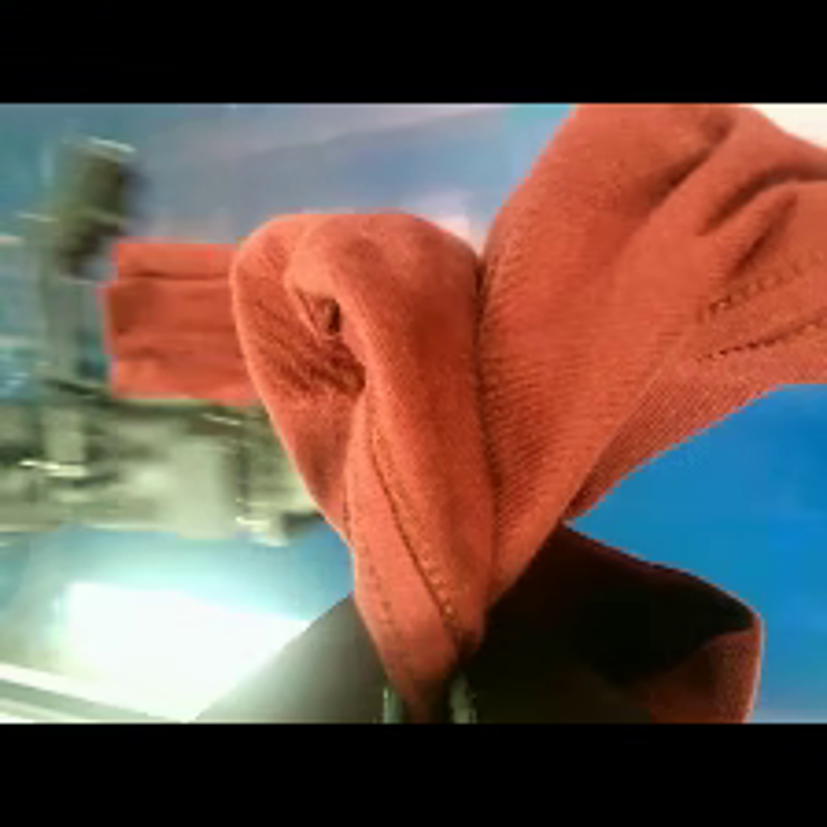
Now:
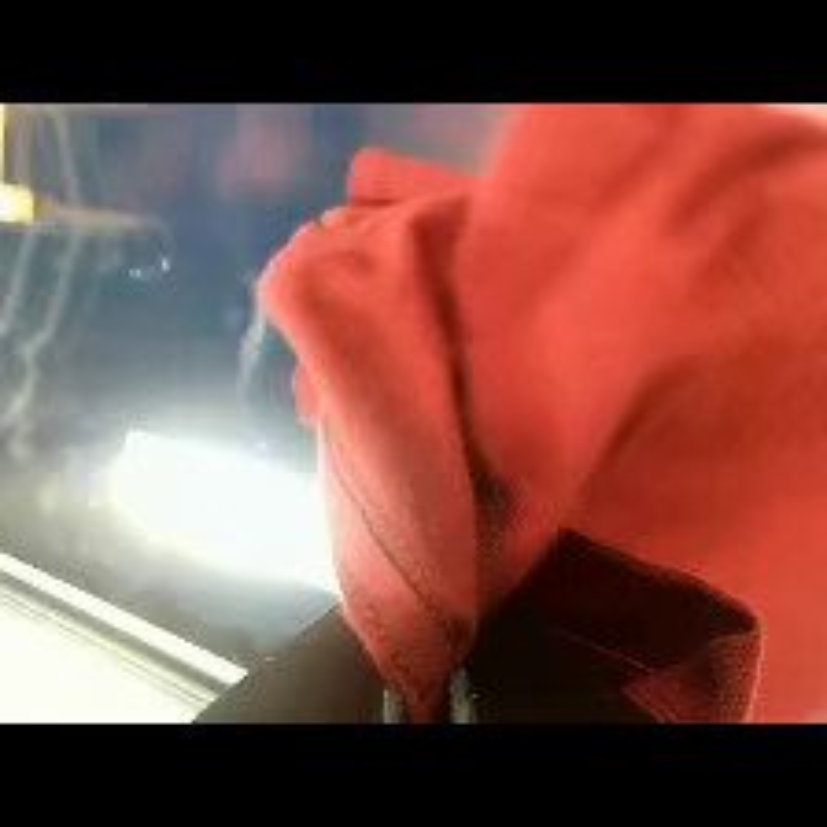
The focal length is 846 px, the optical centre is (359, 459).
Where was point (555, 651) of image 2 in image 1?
on the gripper
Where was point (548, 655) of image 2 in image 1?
on the gripper
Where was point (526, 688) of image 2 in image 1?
on the gripper
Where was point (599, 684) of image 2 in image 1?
on the gripper
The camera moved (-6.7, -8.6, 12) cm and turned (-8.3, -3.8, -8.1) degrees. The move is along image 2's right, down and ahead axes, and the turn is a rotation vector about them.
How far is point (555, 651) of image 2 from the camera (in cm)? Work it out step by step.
Same point in image 1: it moves with the camera, so can't triangulate
Estimated depth: about 12.1 cm
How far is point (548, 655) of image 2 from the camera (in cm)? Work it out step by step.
Same point in image 1: it moves with the camera, so can't triangulate
Estimated depth: about 12.2 cm
